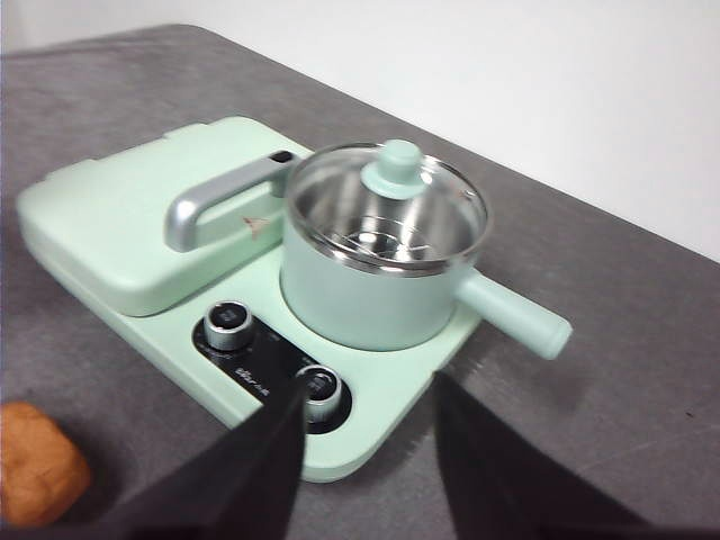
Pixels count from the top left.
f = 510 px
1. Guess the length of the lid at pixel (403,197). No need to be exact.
Around 6 inches.
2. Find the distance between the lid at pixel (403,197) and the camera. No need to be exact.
Around 14 inches.
